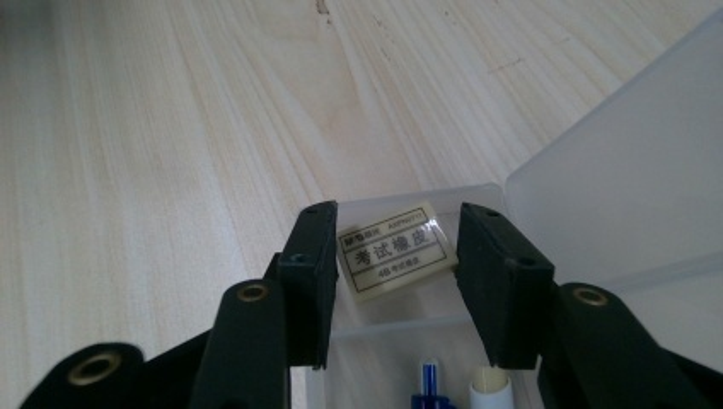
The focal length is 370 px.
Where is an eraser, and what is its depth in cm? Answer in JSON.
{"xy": [393, 249], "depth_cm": 8.9}
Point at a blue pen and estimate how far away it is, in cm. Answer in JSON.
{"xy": [430, 384], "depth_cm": 11.5}
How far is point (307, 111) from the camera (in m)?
0.17
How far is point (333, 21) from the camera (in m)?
0.19
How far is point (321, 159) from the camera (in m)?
0.16
